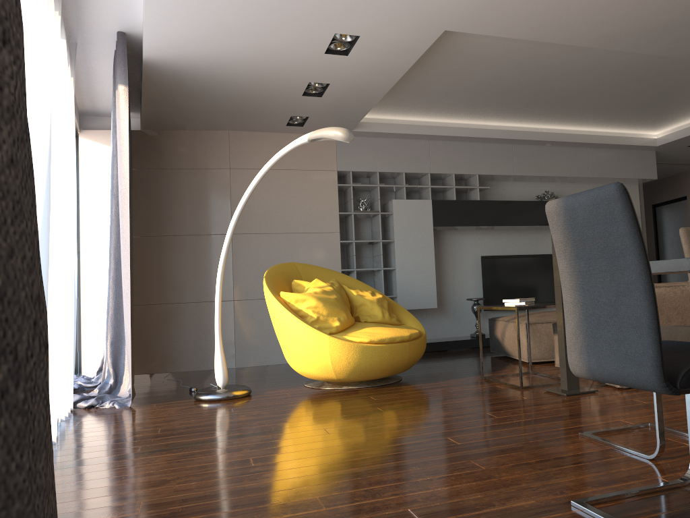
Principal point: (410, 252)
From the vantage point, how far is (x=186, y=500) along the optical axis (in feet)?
6.88

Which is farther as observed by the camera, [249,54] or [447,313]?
[447,313]

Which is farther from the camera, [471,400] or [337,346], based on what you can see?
[337,346]

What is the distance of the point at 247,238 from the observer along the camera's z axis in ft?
20.6

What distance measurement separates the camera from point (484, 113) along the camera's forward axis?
6779 mm

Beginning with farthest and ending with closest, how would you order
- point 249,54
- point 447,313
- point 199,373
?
point 447,313 > point 199,373 > point 249,54

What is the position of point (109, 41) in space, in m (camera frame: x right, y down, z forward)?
(-2.27, -1.59, 4.47)

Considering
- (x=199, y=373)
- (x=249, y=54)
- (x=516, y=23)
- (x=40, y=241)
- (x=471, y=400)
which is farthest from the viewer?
(x=199, y=373)

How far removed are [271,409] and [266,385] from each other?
3.56 ft

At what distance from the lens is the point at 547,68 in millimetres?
5462

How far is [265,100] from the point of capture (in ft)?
17.7

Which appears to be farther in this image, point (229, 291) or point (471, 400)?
point (229, 291)

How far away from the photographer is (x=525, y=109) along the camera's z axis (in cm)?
670

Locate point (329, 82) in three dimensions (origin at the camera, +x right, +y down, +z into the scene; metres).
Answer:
(-0.69, -1.44, 5.03)

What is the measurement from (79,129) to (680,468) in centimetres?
622

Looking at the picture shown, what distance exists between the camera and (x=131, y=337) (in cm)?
436

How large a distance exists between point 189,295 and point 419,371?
102 inches

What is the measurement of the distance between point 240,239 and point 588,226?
510 cm

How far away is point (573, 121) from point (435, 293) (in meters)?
2.72

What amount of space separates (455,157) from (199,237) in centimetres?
309

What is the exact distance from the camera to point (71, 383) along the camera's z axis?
401cm

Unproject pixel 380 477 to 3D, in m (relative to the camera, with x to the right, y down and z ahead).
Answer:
(-0.11, 0.85, 2.26)

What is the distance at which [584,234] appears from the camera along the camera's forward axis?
5.67 feet
